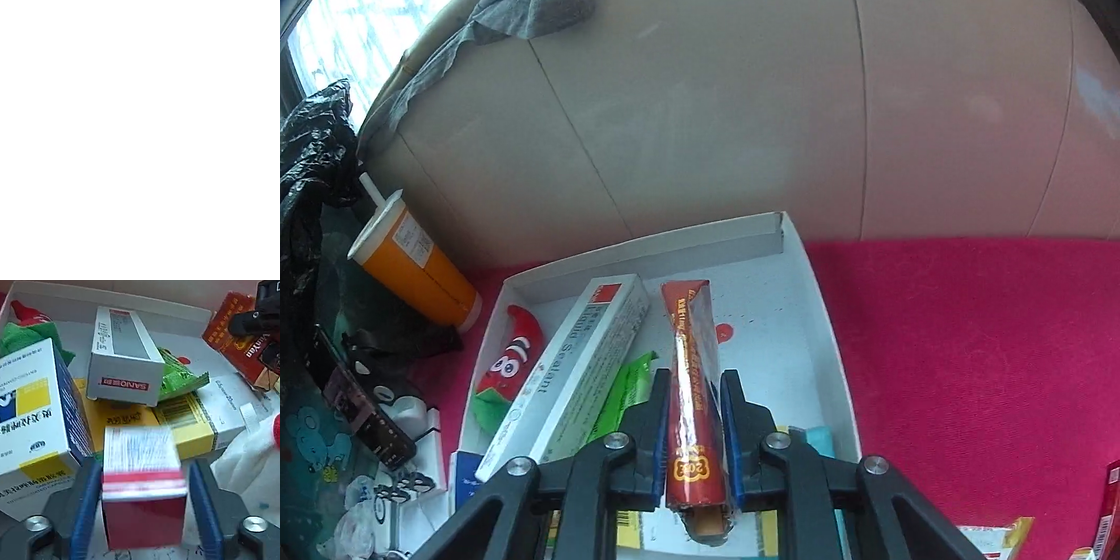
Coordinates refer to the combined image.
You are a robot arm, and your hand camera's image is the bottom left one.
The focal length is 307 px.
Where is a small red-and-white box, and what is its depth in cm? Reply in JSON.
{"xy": [144, 483], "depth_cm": 10.7}
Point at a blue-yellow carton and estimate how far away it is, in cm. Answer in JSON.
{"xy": [23, 418], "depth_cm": 12.8}
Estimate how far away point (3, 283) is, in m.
0.338
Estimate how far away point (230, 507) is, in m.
0.088
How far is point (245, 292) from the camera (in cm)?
38.0
